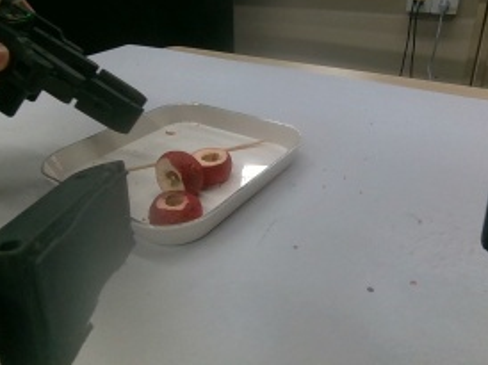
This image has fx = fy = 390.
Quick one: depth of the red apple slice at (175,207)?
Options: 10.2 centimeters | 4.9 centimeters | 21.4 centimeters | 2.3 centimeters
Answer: 21.4 centimeters
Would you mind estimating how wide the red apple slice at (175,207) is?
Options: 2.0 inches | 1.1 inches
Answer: 1.1 inches
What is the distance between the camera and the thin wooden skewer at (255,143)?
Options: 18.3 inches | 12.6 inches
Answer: 12.6 inches
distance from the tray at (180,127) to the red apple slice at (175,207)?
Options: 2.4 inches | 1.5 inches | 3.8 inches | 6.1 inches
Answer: 6.1 inches
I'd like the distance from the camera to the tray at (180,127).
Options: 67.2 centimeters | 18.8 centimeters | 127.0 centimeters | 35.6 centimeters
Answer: 35.6 centimeters
